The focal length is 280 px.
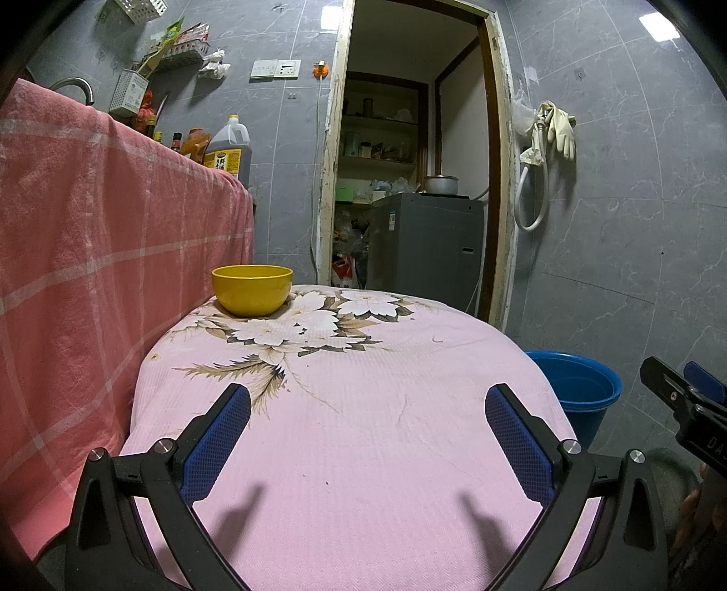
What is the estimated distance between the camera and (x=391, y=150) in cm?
200.5

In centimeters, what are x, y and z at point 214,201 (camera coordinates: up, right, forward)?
(19.0, -27.3, 42.8)

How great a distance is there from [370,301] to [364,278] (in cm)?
141.2

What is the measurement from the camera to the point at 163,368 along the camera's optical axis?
0.21m

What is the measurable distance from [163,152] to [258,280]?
22.6 cm

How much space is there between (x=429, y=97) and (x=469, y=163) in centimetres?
94.4

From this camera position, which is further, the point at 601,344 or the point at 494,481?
the point at 601,344

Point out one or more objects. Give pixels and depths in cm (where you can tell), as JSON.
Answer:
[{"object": "pink checked cloth", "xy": [91, 254]}, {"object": "pink floral cloth-covered table", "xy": [363, 436], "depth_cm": 17.2}]

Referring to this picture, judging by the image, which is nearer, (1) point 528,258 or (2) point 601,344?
(2) point 601,344

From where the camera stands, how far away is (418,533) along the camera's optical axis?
100 millimetres

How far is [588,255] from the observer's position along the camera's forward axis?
70.3cm

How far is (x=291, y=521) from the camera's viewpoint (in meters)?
0.10

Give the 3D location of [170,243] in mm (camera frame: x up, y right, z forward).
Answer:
(82, -254, 294)

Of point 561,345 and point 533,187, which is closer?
point 561,345

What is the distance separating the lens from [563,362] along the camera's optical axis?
517 millimetres

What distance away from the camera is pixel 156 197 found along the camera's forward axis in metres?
0.24

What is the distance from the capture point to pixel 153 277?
26.3 centimetres

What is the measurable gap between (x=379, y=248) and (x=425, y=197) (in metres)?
0.41
